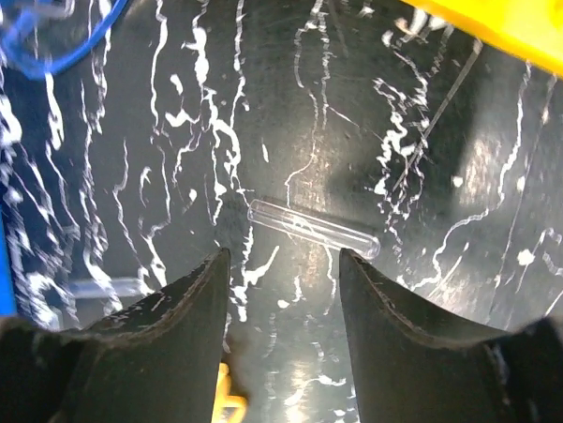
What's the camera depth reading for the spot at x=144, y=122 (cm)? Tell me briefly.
Approximately 23.7 centimetres.
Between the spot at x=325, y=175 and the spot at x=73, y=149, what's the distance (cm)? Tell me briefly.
About 18.9 centimetres apart.
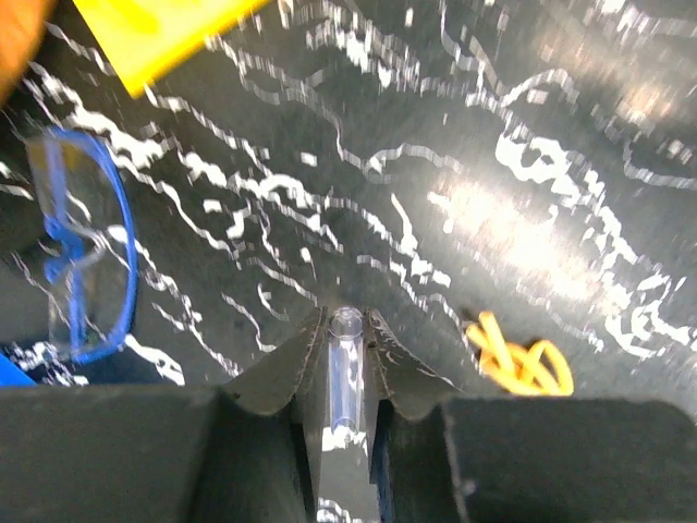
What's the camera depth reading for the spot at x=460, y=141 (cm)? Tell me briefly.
Approximately 25.5 centimetres.
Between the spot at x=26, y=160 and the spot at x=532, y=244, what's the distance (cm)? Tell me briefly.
About 33.3 centimetres apart.
